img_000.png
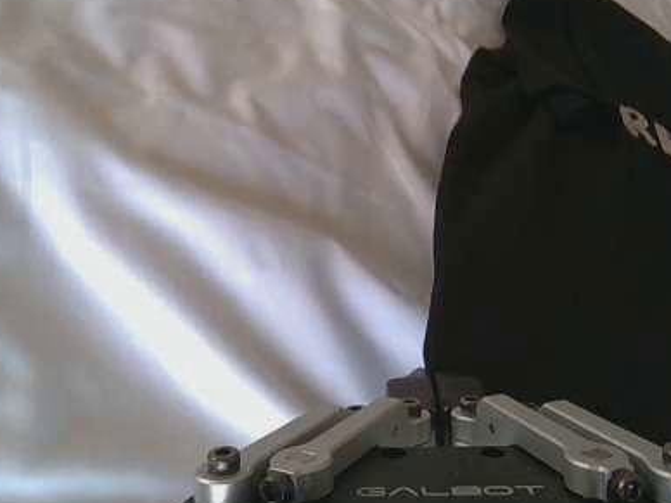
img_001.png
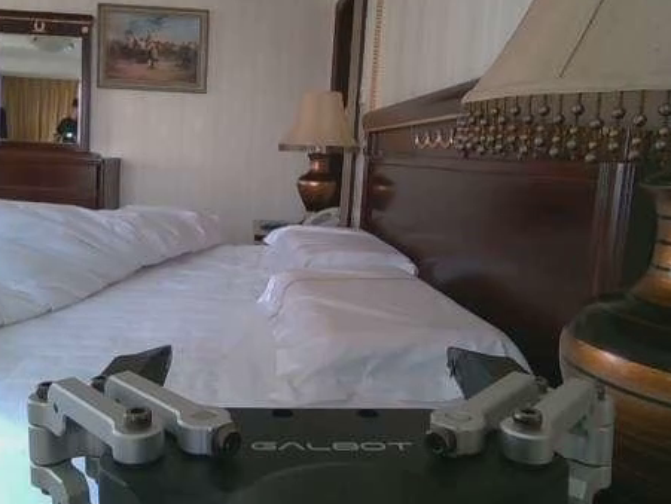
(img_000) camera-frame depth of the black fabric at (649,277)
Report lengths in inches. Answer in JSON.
{"value_in": 17.5}
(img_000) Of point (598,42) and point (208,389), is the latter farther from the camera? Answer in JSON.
{"value": false}
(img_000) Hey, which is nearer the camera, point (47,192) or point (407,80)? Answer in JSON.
{"value": "point (47,192)"}
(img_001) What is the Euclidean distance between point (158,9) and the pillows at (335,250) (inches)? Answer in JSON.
{"value_in": 120.0}
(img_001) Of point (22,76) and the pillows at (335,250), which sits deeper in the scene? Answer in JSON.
{"value": "point (22,76)"}
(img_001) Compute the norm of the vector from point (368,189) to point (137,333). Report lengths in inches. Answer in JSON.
{"value_in": 62.7}
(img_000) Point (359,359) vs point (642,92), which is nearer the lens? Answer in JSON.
{"value": "point (359,359)"}
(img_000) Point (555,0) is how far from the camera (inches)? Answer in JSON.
{"value_in": 25.0}
